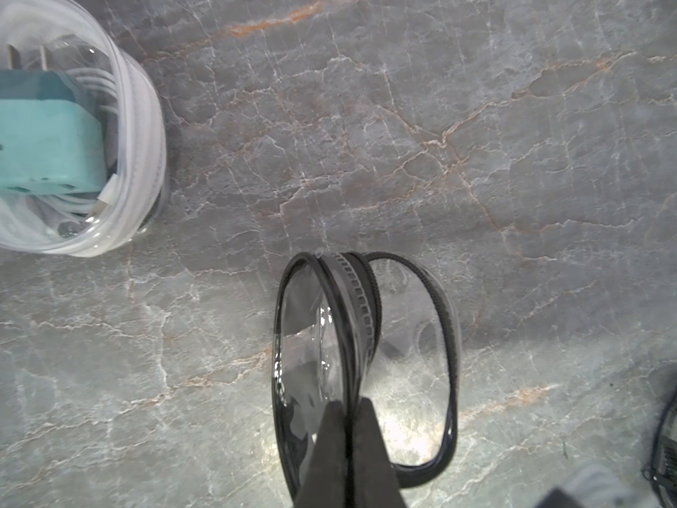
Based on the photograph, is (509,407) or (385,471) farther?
(509,407)

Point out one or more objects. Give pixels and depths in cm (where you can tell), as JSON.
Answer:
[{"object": "unzipped black-rimmed case", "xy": [360, 293]}, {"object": "tabletop", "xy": [550, 176], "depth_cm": 19.0}, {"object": "teal charger block", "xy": [28, 141], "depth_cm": 12.4}, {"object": "packed cable", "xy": [57, 205]}]

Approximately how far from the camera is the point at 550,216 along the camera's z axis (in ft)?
0.625

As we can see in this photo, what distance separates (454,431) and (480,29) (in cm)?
23.1

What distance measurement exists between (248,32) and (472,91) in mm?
137

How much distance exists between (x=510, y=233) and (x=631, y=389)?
139 mm

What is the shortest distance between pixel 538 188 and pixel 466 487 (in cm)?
18.6

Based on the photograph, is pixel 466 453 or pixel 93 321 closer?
pixel 93 321

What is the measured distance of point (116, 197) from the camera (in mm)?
126

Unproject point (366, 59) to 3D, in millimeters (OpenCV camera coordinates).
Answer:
(17, -108, 172)

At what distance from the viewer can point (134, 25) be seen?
0.157 meters

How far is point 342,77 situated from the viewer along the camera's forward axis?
0.171m

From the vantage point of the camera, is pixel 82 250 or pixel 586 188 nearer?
pixel 82 250

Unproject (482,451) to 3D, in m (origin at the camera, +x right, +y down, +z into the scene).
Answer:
(0.093, 0.120, 0.188)

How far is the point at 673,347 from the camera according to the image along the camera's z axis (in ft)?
0.675

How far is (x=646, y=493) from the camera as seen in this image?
20.6cm

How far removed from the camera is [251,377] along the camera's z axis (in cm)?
16.8

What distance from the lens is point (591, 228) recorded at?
0.638 feet
